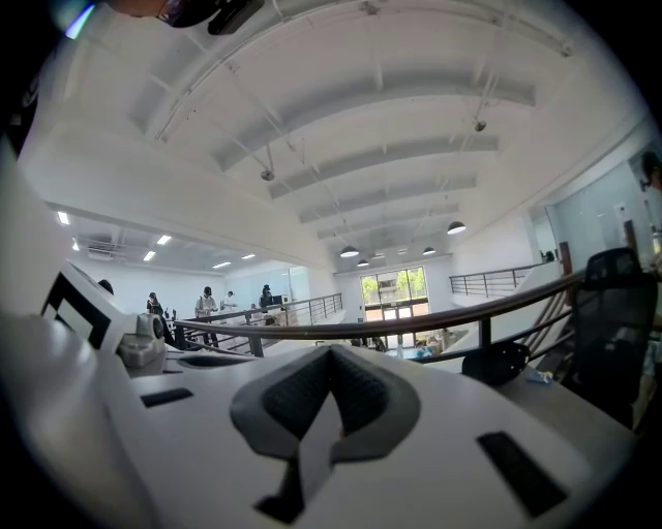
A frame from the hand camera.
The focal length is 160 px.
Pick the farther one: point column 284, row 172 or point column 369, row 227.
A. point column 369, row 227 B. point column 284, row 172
A
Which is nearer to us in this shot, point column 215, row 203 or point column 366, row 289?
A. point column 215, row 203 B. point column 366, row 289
A
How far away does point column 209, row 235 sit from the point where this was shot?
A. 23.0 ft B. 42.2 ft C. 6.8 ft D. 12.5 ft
C
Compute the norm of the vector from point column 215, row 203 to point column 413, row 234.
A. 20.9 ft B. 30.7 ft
A
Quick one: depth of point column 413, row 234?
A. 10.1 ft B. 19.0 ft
B
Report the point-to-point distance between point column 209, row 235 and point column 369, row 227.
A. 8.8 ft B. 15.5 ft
B
